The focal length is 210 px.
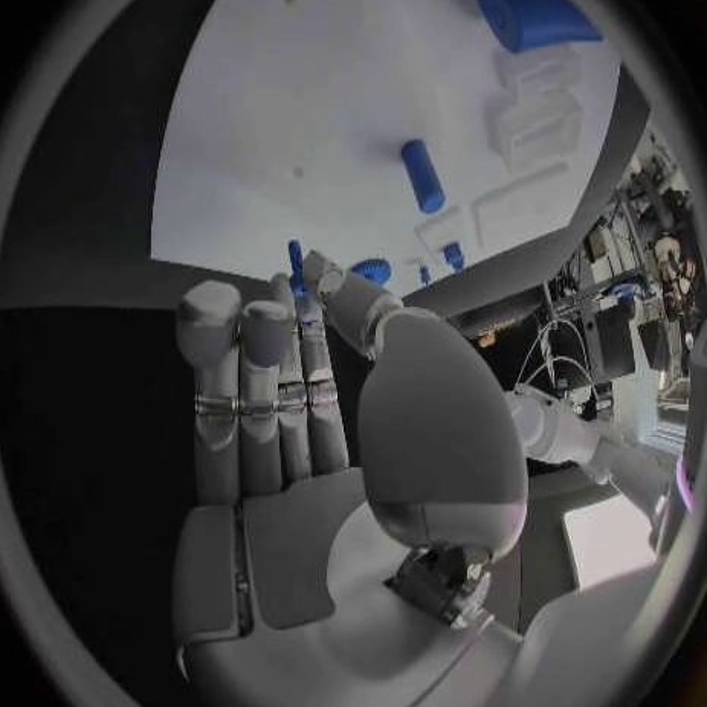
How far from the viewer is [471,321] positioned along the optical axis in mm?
1217

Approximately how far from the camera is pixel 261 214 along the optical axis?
5.36 inches

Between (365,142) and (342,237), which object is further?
(342,237)

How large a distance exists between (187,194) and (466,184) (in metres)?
0.222

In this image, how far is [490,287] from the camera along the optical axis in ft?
1.505

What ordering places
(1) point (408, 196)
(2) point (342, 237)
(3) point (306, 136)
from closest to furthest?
(3) point (306, 136) < (1) point (408, 196) < (2) point (342, 237)

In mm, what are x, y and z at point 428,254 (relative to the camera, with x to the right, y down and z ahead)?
(103, -108, 258)

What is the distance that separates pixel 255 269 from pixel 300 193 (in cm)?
10.3

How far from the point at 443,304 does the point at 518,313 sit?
0.999 m

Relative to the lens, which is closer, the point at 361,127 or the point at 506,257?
the point at 361,127

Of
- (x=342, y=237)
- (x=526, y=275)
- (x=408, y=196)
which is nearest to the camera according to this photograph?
(x=408, y=196)

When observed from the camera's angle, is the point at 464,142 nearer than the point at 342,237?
Yes

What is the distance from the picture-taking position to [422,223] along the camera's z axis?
7.58 inches

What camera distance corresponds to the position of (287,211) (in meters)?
0.143

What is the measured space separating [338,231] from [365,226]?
0.027 m

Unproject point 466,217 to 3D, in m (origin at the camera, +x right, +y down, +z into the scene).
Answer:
(0.125, -0.119, 0.187)

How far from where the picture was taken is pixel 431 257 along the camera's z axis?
266 mm

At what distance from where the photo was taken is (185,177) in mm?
82

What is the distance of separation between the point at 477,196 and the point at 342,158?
0.458 feet

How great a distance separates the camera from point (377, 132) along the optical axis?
9.6 cm

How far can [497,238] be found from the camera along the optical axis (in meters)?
0.232

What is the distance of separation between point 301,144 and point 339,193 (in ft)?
0.161

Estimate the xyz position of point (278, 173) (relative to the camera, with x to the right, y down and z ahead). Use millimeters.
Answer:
(-48, -94, 108)
